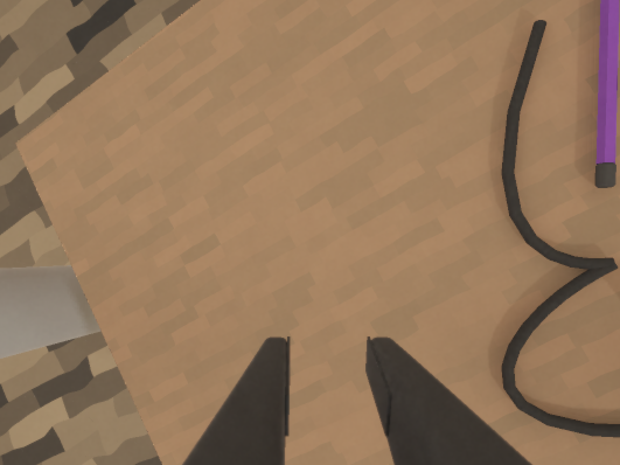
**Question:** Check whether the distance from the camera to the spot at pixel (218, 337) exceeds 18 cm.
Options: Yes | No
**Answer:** Yes

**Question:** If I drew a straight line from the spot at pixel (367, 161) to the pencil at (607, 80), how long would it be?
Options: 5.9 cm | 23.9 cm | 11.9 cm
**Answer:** 11.9 cm

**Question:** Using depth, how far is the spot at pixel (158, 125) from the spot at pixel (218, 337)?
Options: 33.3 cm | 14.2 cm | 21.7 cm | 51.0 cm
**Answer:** 14.2 cm

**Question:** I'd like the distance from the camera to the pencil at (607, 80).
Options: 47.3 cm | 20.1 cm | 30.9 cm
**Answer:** 20.1 cm

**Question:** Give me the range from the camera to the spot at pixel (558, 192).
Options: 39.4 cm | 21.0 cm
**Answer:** 21.0 cm

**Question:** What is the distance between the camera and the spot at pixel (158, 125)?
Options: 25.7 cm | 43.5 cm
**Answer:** 25.7 cm

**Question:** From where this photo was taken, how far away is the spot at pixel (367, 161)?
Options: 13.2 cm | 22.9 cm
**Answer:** 22.9 cm

